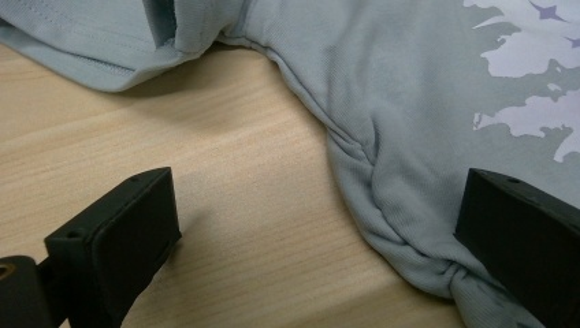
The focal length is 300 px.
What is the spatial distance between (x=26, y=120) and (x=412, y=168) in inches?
5.88

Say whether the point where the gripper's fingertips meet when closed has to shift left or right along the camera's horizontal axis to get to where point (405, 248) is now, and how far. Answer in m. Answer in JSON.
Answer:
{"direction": "right", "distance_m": 0.022}

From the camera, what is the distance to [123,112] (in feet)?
0.395

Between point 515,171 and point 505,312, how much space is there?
43mm

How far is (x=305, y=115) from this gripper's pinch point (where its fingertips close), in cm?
2.7

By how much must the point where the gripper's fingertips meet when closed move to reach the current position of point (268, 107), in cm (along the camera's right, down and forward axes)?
(-1.8, -3.0, 0.6)

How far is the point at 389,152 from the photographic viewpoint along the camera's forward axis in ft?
0.298

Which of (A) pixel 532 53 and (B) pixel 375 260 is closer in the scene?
(B) pixel 375 260

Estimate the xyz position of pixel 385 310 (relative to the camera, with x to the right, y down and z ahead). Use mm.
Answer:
(28, 44, 89)

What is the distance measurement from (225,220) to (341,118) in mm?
54

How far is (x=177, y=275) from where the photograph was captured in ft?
0.309

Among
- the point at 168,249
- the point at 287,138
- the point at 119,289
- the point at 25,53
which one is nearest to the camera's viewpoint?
the point at 119,289

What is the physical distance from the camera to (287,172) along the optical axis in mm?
107

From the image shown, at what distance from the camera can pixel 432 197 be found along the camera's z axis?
8.8 cm

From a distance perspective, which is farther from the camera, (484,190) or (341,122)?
(341,122)

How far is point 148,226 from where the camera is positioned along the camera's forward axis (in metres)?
0.074

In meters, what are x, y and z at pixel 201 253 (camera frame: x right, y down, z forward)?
(-0.029, 0.029, 0.097)

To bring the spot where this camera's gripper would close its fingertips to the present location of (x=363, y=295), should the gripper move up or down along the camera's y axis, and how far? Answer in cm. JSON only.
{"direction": "down", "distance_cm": 3.3}

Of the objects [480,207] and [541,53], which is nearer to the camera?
[480,207]

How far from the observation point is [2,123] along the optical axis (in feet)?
0.395

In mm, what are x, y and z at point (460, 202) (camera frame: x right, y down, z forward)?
(50, 11, 87)

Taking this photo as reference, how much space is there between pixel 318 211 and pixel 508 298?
56 millimetres

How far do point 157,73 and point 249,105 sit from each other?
0.132 ft

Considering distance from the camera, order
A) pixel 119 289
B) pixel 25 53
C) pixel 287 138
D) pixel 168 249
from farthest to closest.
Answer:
pixel 25 53
pixel 287 138
pixel 168 249
pixel 119 289

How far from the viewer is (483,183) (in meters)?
0.076

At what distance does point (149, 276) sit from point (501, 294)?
8.9 centimetres

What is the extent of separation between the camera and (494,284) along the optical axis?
7.6 centimetres
